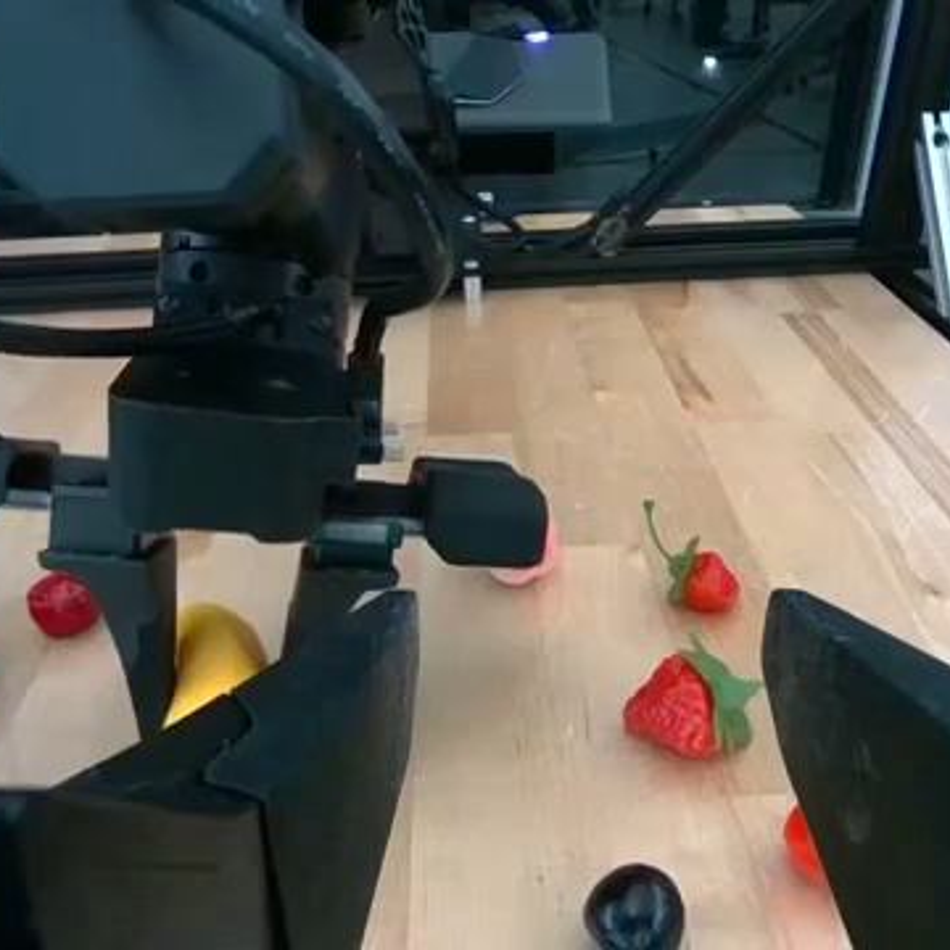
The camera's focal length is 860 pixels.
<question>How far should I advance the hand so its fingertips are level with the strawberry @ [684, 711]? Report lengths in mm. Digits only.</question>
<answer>129</answer>
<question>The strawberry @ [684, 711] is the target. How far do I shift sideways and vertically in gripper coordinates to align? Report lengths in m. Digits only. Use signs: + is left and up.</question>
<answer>(-0.041, -0.102)</answer>
